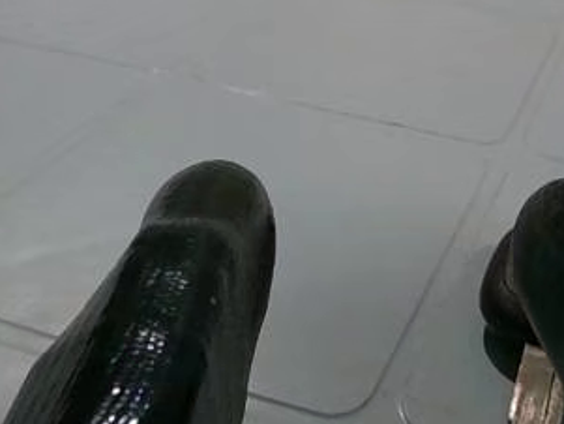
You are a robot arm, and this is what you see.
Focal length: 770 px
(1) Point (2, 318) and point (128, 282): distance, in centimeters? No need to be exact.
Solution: 10
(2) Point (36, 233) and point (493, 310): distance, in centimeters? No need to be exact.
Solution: 10
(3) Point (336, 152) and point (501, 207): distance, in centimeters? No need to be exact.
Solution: 5
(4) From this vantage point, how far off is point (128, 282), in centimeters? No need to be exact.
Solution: 7
